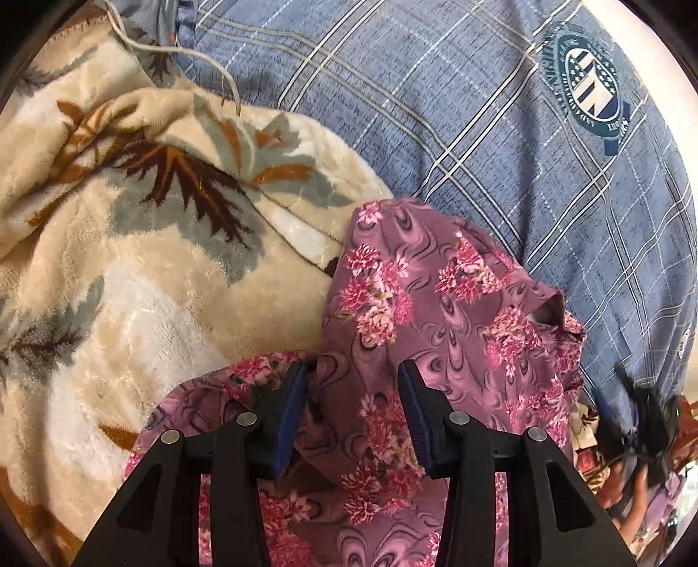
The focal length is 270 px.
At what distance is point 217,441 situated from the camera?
63mm

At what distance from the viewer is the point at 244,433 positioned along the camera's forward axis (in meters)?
0.068

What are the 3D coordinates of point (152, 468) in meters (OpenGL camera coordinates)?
(-0.057, -0.050, -0.049)

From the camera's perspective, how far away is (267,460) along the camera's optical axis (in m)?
0.063

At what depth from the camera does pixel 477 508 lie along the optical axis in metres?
0.042

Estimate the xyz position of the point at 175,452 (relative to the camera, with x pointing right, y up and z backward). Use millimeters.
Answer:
(-52, -47, -57)

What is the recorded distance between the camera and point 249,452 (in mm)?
65

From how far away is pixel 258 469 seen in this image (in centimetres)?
6.2

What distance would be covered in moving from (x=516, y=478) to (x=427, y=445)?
3.3 cm

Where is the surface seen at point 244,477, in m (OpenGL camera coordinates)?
(-0.027, -0.046, -0.053)

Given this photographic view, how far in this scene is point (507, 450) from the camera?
0.064 meters

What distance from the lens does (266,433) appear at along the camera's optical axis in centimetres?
7.2

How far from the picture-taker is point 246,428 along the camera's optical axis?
2.77 inches
